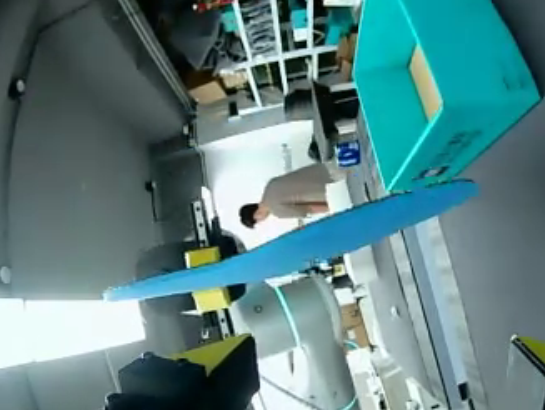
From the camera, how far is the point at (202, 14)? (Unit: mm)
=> 3011 millimeters.
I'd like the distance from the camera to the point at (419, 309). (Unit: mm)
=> 1157 millimeters.
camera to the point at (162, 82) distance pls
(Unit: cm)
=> 448.2 centimeters.
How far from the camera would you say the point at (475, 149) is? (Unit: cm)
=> 46.9 centimeters.
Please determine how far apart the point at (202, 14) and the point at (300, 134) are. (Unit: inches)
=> 89.5 inches.
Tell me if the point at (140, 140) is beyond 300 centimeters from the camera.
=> Yes.
